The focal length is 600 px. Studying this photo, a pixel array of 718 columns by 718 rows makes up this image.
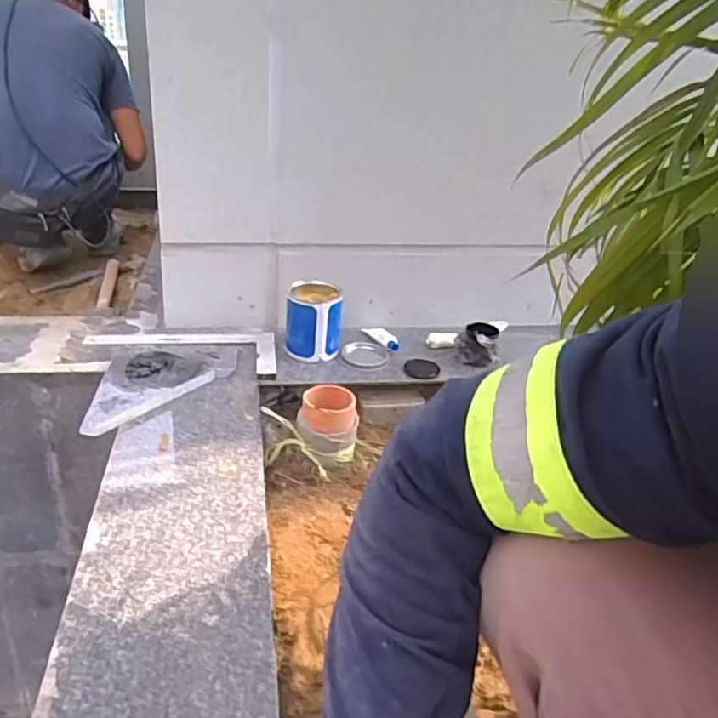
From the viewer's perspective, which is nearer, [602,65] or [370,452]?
[602,65]

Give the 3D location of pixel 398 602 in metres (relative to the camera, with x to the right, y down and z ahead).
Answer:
(0.019, 0.118, 0.304)

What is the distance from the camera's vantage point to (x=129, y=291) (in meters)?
1.582

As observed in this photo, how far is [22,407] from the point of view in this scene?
102.6 cm

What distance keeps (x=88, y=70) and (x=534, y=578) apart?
5.463 feet

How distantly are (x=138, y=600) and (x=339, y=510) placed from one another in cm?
33.8

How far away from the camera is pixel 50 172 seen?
1.392m

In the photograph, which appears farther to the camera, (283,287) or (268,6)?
(283,287)

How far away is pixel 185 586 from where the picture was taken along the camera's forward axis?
65.3 cm

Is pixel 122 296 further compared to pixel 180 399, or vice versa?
pixel 122 296

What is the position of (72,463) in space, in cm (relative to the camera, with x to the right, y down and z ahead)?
(-54.4, 19.7, 111.5)

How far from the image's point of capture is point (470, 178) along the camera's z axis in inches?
47.86

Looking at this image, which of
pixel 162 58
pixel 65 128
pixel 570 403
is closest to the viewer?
pixel 570 403

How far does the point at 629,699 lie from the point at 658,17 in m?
0.477

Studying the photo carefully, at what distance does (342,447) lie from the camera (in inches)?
37.03

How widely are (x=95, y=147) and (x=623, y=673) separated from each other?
1.573 metres

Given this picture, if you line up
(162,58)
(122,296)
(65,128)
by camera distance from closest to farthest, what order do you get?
(162,58) < (65,128) < (122,296)

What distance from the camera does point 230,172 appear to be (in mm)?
1106

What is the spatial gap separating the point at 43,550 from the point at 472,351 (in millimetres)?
941

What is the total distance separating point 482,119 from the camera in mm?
1085

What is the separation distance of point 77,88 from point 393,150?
2.920ft

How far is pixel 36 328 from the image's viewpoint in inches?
45.13

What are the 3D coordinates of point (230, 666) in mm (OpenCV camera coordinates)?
(-124, 290, 581)
